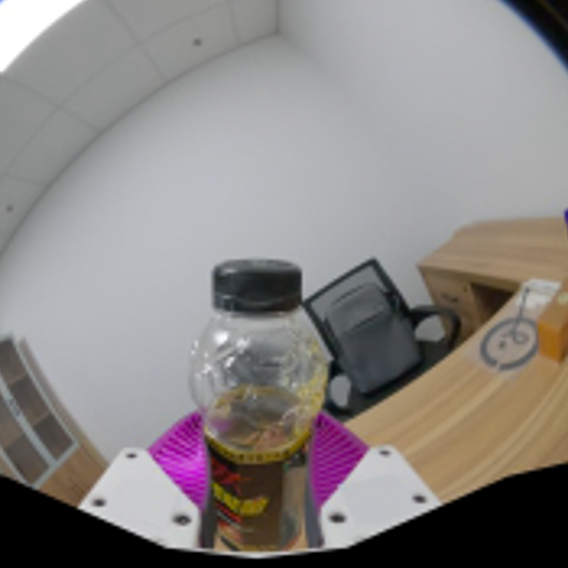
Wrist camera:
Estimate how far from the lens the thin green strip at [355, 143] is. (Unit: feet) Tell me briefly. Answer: I can't spot any thin green strip.
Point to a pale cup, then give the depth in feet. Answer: I can't spot any pale cup.
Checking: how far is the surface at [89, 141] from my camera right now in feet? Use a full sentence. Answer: Relative to the camera, the surface at [89, 141] sits at a depth of 5.0 feet.
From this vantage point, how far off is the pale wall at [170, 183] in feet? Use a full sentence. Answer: From the look of it, the pale wall at [170, 183] is 5.2 feet from the camera.
